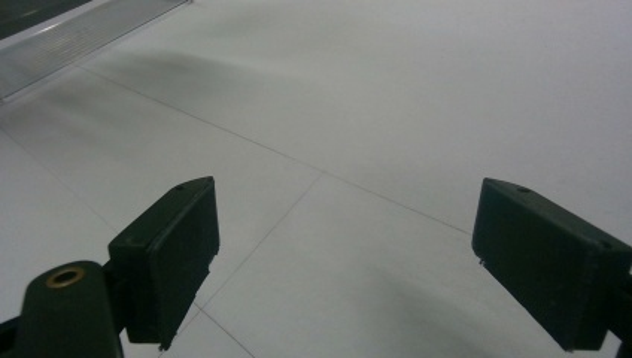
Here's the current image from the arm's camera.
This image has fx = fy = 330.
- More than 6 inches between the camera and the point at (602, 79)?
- yes
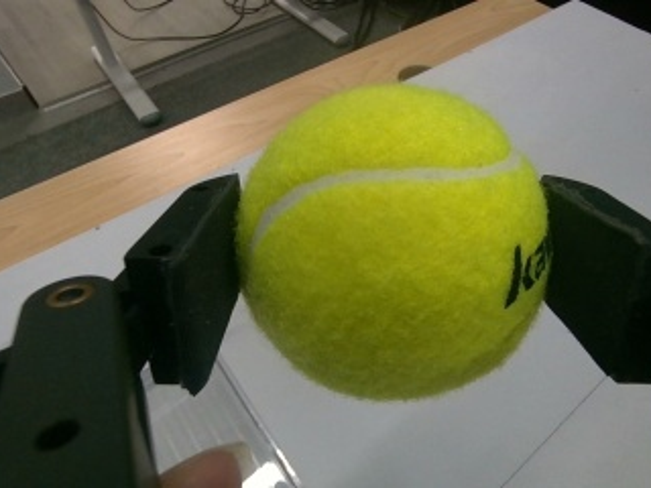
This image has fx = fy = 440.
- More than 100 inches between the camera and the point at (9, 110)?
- no
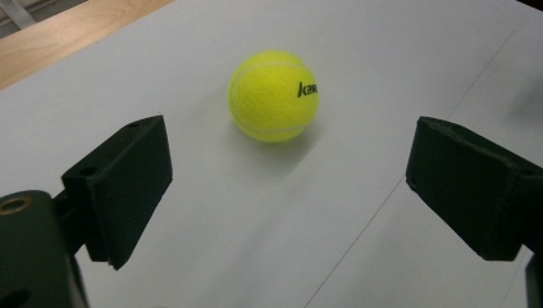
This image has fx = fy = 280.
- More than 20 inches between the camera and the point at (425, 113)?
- no
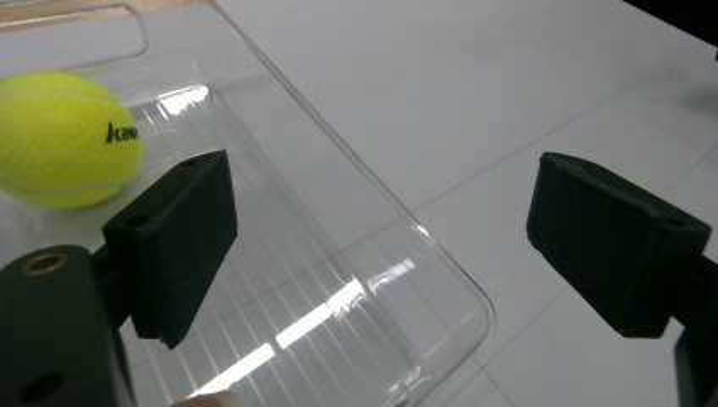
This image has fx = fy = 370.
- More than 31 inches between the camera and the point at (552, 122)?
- no
